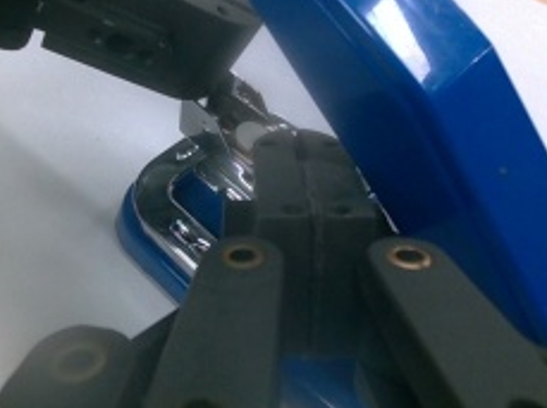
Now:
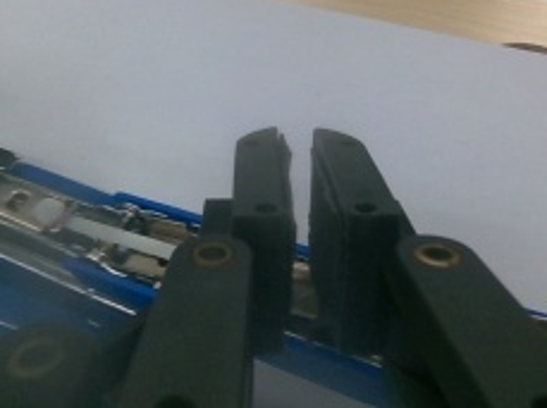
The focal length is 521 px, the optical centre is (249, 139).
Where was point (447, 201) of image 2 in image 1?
out of view
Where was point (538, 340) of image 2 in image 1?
on the gripper
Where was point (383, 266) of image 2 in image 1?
on the gripper
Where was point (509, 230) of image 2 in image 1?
out of view
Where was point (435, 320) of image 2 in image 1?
on the gripper
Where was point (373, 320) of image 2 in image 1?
on the gripper
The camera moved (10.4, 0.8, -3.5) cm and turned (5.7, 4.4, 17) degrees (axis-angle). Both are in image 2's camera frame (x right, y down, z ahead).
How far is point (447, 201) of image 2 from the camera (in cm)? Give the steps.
Same point in image 1: out of view, so can't triangulate
Depth by eye: about 17.4 cm
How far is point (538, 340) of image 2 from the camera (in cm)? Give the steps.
Same point in image 1: it moves with the camera, so can't triangulate
Depth by eye: about 5.2 cm
